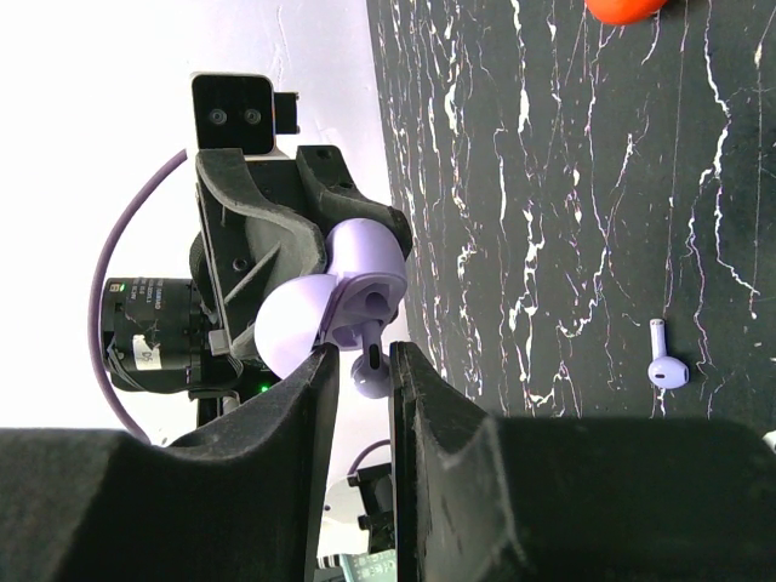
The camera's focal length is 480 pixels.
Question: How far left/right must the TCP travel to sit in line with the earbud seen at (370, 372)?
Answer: 0.1 in right

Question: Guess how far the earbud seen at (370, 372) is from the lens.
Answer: 5.6 in

